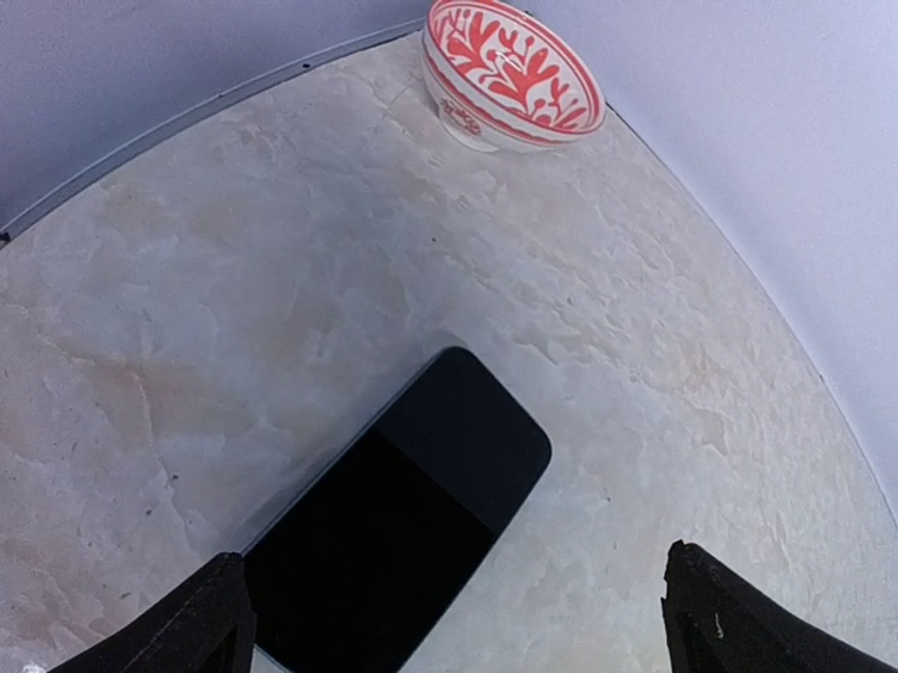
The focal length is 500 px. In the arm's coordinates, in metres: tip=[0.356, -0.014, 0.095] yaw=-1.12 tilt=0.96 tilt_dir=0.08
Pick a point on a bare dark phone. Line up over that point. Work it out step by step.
Bare dark phone: at (400, 526)
Going straight down, the gripper lands at: (351, 565)
Error right in the image ~ 0.019 m
Error up in the image ~ 0.015 m
Image right, in the arm's axes = (cos(yaw), sin(yaw)) = (cos(-1.12), sin(-1.12)) = (0.436, -0.900)
Image up, in the arm's axes = (-sin(yaw), cos(yaw)) = (0.900, 0.436)
Move = error right * image right + error up * image up = 0.019 * (0.436, -0.900) + 0.015 * (0.900, 0.436) = (0.022, -0.011) m
Goal = tip + move = (0.356, -0.014) + (0.022, -0.011) = (0.378, -0.025) m
Distance to move = sqrt(0.022**2 + (-0.011)**2) = 0.025 m
Lined up already (within 0.02 m)? 0.025 >= 0.02, so no
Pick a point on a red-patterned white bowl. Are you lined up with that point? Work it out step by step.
Red-patterned white bowl: at (512, 70)
Going straight down, the gripper lands at: (351, 565)
Error right in the image ~ 0.078 m
Error up in the image ~ 0.278 m
Image right, in the arm's axes = (cos(yaw), sin(yaw)) = (cos(-1.12), sin(-1.12)) = (0.436, -0.900)
Image up, in the arm's axes = (-sin(yaw), cos(yaw)) = (0.900, 0.436)
Move = error right * image right + error up * image up = 0.078 * (0.436, -0.900) + 0.278 * (0.900, 0.436) = (0.284, 0.051) m
Goal = tip + move = (0.356, -0.014) + (0.284, 0.051) = (0.640, 0.037) m
Distance to move = sqrt(0.284**2 + 0.051**2) = 0.289 m
Lined up (within 0.02 m)? 0.289 >= 0.02, so no
